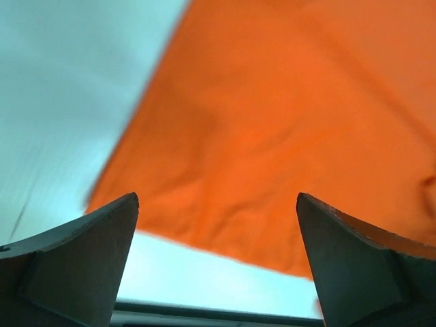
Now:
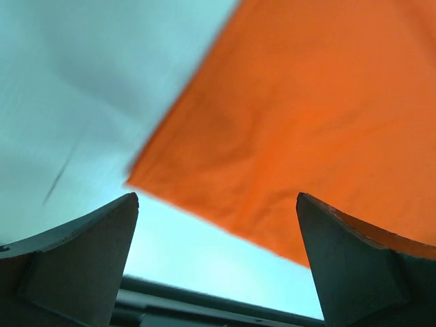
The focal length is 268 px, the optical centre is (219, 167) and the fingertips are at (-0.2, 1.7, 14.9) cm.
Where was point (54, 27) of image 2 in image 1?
out of view
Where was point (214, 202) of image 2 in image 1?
[171, 222]
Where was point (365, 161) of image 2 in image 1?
[309, 170]
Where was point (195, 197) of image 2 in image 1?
[152, 219]
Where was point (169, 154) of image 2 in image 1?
[122, 184]
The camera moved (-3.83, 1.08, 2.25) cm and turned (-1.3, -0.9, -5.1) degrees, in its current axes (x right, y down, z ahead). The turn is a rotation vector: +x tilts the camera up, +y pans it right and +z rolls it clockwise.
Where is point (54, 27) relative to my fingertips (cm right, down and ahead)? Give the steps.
In image 1: out of view, so can't triangulate
Depth by eye ≈ 13.5 cm
Right of the camera ≈ -8.5 cm
Down from the camera ≈ -7.2 cm
Offset = (right, down, depth) - fingertips = (-8.5, -7.2, 13.5) - (-0.2, 1.7, 14.9) = (-8.3, -8.9, -1.4) cm
Between the fingers? no
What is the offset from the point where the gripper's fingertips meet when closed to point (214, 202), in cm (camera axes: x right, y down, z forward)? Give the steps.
In image 1: (171, 222)
Lens distortion: small
Corrected for the turn = (171, 222) rotated by (1.3, 0.9, 5.1) degrees = (171, 211)
Shift in x = 171 - 214 = -43 px
Pixels from centre = 171 - 219 = -48 px
Depth = (focal length × move right - pixels from centre × move ahead) / shift = (268 × (-3.83) - (-48) × 2.25) / (-43) = (-1026.44 - (-108)) / (-43) = -918.44 / (-43) = 21.4 cm
Right of the camera = (x - centre x) × depth / focal length = (214 - 219) × 21.4 / 268 = -0.4 cm
Down from the camera = (y - centre y) × depth / focal length = (202 - 167) × 21.4 / 268 = 2.8 cm
Offset = (right, down, depth) - fingertips = (-0.4, 2.8, 21.4) - (-0.2, 1.7, 14.9) = (-0.2, 1.1, 6.5) cm
Between the fingers? no
